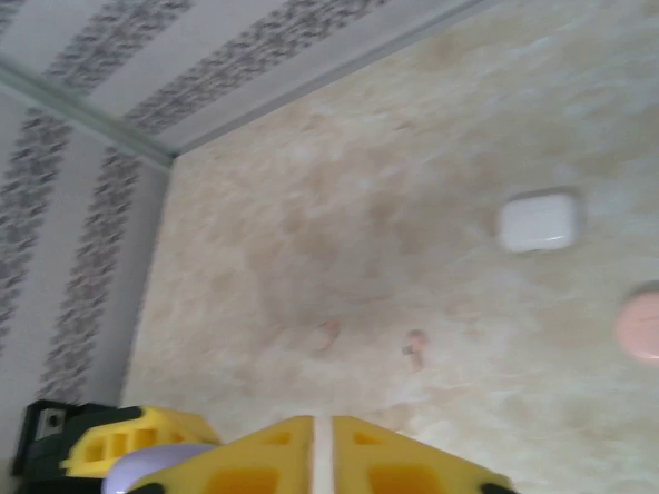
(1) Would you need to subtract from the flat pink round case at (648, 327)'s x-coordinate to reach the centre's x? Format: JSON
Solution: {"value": "yes"}
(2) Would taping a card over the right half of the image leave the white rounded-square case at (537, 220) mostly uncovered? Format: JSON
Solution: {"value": "no"}
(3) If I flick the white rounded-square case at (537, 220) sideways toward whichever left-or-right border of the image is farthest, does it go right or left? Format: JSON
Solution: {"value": "left"}
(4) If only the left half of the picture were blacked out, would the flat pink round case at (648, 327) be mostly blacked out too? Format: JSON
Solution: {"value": "no"}
